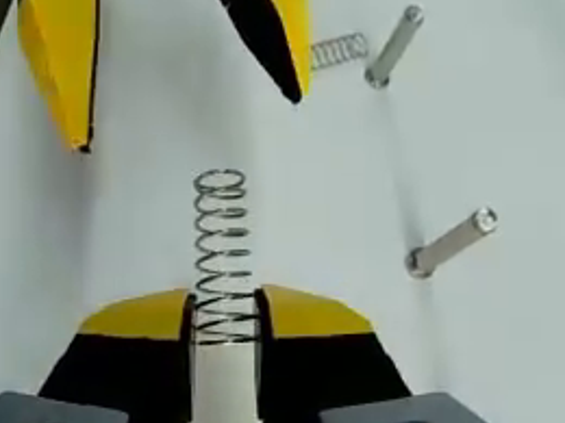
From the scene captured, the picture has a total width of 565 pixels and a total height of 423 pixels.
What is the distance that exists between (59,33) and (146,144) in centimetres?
11.9

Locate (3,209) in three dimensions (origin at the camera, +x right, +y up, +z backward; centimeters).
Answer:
(-12.5, -0.5, -18.3)

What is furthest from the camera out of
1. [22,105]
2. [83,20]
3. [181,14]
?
[181,14]

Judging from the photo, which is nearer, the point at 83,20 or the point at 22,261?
the point at 83,20

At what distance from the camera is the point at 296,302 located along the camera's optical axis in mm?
110

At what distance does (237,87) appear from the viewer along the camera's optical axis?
245mm

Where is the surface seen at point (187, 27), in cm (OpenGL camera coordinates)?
(-5.5, 10.9, -25.4)

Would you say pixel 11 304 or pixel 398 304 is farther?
pixel 398 304

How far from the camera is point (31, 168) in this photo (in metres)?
0.195

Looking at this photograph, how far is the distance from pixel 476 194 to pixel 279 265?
12.9cm

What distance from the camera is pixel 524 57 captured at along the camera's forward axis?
0.331 metres

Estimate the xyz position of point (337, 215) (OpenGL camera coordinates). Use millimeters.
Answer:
(27, -3, -228)

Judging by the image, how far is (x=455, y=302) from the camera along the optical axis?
224 millimetres

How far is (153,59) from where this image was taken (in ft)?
0.783

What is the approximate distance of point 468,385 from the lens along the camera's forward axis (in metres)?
0.208

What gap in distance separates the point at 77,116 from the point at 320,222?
14.1 centimetres

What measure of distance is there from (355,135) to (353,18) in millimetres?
99

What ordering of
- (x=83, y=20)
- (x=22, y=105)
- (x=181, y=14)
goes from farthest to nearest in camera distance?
1. (x=181, y=14)
2. (x=22, y=105)
3. (x=83, y=20)

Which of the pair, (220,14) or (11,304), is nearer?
(11,304)

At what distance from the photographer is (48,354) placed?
0.166m

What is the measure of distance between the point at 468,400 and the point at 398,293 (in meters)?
0.069

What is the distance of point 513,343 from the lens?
22.3 cm
